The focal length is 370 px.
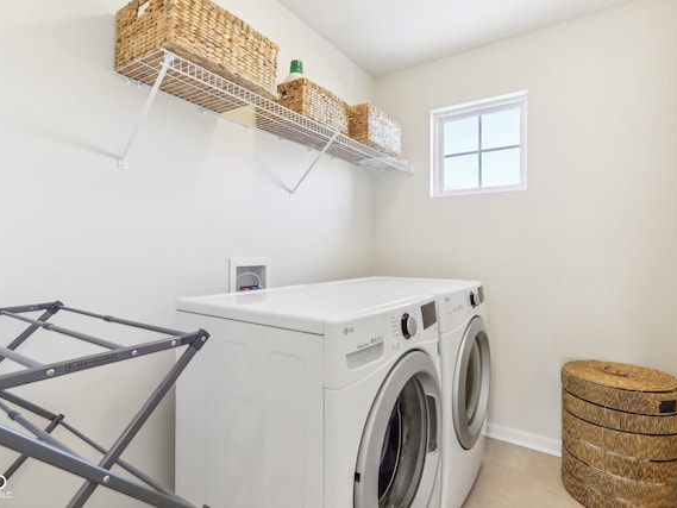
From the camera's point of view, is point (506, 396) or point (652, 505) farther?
point (506, 396)

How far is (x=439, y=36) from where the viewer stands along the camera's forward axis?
2228mm

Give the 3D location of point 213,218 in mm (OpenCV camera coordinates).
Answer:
(-540, -154, 1617)

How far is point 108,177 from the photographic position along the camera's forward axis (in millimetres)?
1273

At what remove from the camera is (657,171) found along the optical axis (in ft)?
6.19

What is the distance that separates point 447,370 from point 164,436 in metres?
1.11

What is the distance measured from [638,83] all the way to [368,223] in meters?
1.67

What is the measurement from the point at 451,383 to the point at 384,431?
1.76 ft

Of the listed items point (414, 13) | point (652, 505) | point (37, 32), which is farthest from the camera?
point (414, 13)

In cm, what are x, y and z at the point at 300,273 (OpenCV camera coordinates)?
(-21, 11, 207)

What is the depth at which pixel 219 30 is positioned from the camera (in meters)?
1.19

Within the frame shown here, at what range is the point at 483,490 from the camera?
5.93 ft

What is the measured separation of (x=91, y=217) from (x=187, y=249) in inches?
14.4

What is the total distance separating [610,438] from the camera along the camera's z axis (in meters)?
1.61

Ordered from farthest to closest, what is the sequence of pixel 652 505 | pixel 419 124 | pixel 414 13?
pixel 419 124 > pixel 414 13 > pixel 652 505

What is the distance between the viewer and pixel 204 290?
1.56m

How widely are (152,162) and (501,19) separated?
6.48 ft

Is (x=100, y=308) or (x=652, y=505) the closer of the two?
(x=100, y=308)

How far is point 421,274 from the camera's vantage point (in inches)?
101

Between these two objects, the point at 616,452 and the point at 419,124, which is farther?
the point at 419,124

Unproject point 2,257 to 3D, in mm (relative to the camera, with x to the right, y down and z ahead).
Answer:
(-940, 10, 1047)

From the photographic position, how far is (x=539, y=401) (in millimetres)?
2187

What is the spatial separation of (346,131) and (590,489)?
6.68 feet
